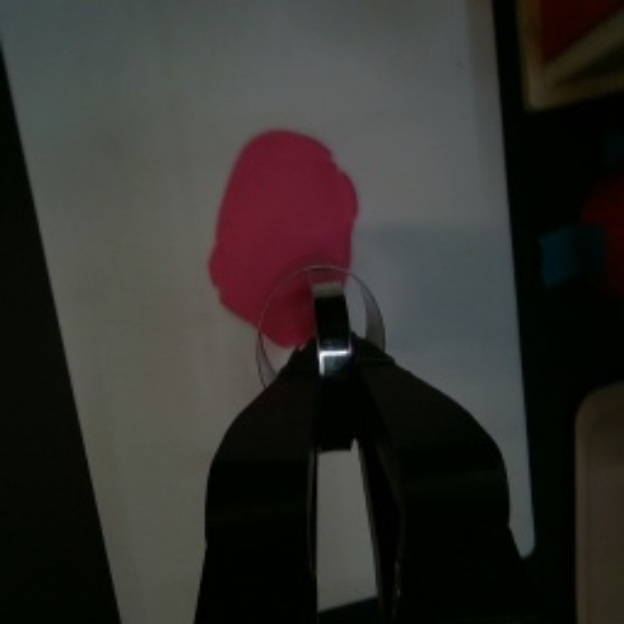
Operator: How far are the white cutting board near <147, 366> and the red dough near <288, 220> from each other? (Unit: cm) Number only.
Robot: 10.5
Operator: So is the red dough near <288, 220> further from the camera than 10cm, would you say? True or false?
Robot: true
Operator: how far between the point at <498, 88> and the point at <617, 466>
(Unit: cm) Number only.
Robot: 20.3
Operator: Guess how far the point at <605, 235> is from the lens. (Unit: cm) Number only.
Robot: 22.5
Operator: Is the separation between the white cutting board near <147, 366> and the camera under 30cm? True or false?
Robot: true
Operator: The point at <98, 40> is how far from the camera? (Unit: cm) Number only.
Robot: 20.7
